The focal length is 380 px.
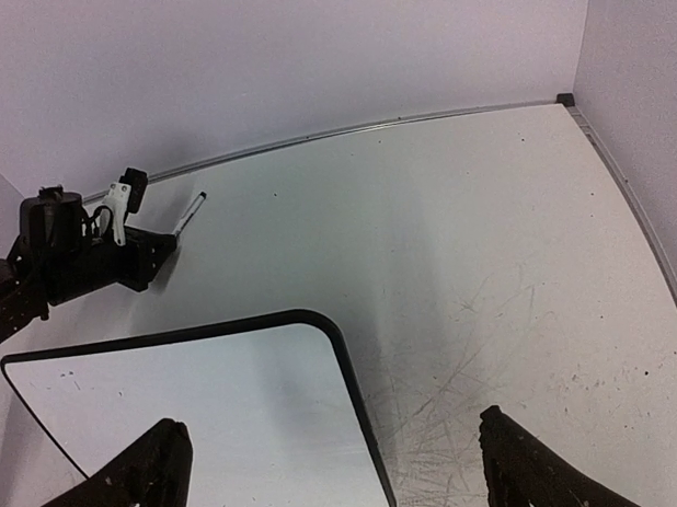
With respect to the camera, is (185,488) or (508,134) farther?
(508,134)

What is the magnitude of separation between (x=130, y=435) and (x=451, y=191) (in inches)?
16.95

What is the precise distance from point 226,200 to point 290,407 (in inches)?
15.72

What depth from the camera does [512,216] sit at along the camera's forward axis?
0.417 meters

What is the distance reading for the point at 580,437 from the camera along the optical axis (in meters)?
0.272

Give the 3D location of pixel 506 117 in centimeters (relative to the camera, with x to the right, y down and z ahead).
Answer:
(25.5, -20.5, 50.8)

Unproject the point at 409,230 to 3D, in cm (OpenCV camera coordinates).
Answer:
(8.3, -2.7, 43.8)

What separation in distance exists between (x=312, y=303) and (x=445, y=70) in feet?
1.272

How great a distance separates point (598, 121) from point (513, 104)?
14.5 cm

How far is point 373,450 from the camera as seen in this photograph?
21.8 cm

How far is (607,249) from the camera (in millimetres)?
363

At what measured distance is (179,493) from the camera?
82 millimetres

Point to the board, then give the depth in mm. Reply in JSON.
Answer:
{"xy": [504, 350], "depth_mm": 337}

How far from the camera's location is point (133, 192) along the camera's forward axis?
0.408 m

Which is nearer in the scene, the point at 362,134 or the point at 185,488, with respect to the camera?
the point at 185,488

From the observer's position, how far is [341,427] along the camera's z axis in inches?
8.24

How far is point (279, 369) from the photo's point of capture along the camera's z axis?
193mm

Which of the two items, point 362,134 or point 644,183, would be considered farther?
point 362,134
